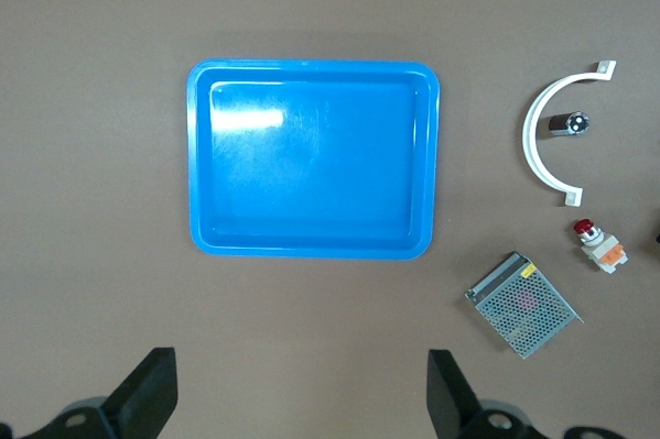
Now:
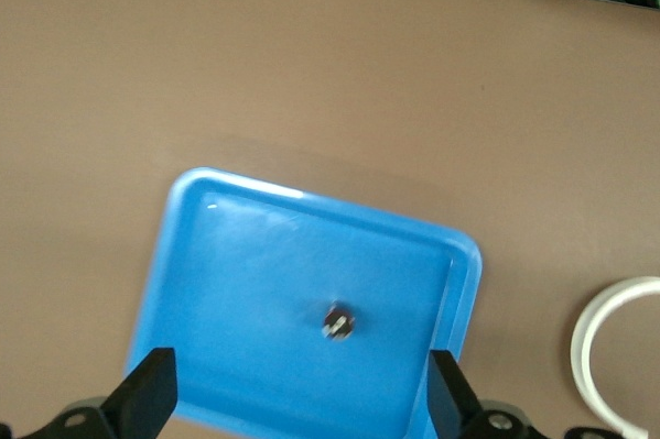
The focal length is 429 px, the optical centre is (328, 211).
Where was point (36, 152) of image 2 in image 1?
[67, 83]
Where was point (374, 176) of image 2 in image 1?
[342, 37]
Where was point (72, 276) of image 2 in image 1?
[126, 175]
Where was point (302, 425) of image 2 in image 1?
[332, 241]
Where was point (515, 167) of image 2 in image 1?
[452, 3]
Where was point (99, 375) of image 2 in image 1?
[170, 245]
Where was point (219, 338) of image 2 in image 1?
[253, 194]
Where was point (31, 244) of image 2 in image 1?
[86, 159]
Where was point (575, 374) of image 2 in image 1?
[526, 154]
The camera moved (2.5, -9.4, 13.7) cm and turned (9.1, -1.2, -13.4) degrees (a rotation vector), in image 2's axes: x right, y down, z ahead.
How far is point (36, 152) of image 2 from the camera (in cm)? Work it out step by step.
Same point in image 1: (67, 83)
Lens distortion: small
With the camera's turn undone = (67, 83) rotated by (-9.1, 1.2, 13.4) degrees = (117, 103)
Disparity in x = 117 - 36 = 81 px
Pixels from centre = 117 - 328 = -211 px
Depth = (focal length · move right - pixels from centre · move ahead) / disparity = (429 · 2.5 - (-211) · 13.7) / 81 = (1072.5 - (-2890.7)) / 81 = 3963.2 / 81 = 48.9 cm
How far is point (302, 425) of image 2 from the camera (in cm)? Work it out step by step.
Same point in image 1: (332, 241)
Lens distortion: small
With the camera's turn undone = (332, 241) rotated by (-9.1, 1.2, 13.4) degrees = (326, 311)
Disparity in y = 311 - 425 = -114 px
Pixels from centre = 311 - 211 = 100 px
Depth = (focal length · move down - pixels from centre · move ahead) / disparity = (429 · (-9.4) - 100 · 13.7) / (-114) = (-4032.6 - 1370) / (-114) = -5402.6 / (-114) = 47.4 cm
